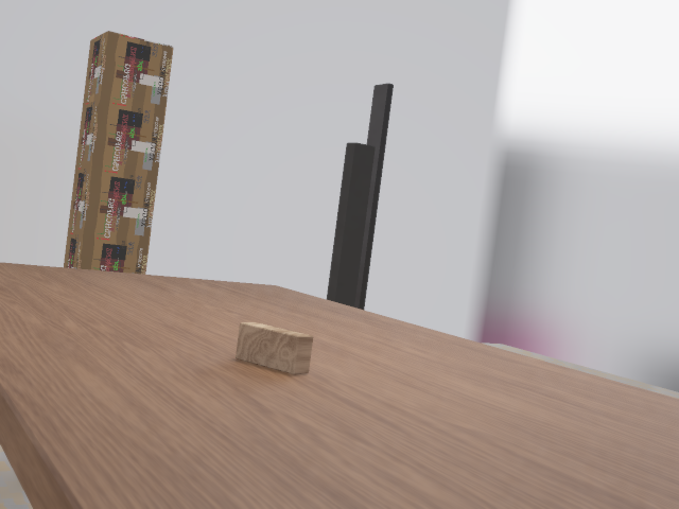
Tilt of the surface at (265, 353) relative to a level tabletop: 90 degrees
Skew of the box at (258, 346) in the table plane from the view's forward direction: 54 degrees
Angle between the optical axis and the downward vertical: 88 degrees
